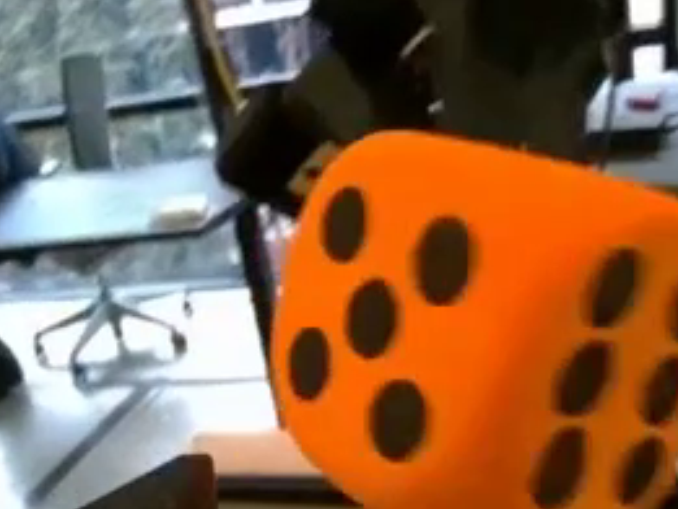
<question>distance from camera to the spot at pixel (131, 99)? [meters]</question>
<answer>3.83 m.</answer>
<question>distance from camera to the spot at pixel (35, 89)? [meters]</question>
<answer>3.93 m.</answer>
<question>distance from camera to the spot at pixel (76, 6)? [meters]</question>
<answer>3.77 m.</answer>
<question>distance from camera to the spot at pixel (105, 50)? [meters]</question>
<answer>3.79 m.</answer>
